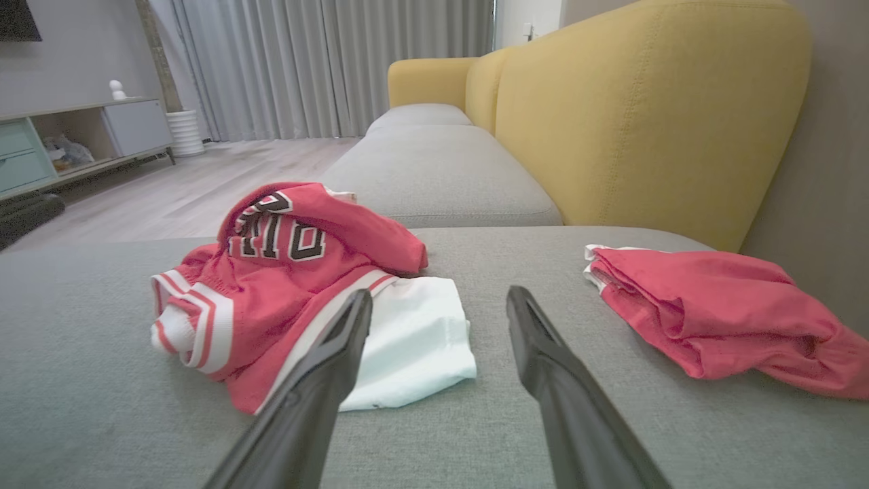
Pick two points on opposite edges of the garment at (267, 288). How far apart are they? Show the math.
Physical size ~ 15.4 cm
Endpoints: (182, 361), (364, 207)
Size in pixels = sqrt((364 - 182)**2 + (361 - 207)**2) = 238 px
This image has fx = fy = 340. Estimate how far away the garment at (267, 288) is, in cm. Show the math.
Depth = focal length * physical size / size in pixels = 340 * 15.4 / 238 = 22.0 cm
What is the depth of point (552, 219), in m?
0.64
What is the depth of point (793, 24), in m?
0.44
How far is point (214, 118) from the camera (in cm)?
340.0
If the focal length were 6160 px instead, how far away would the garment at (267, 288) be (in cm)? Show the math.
Depth = focal length * physical size / size in pixels = 6160 * 15.4 / 238 = 398.6 cm
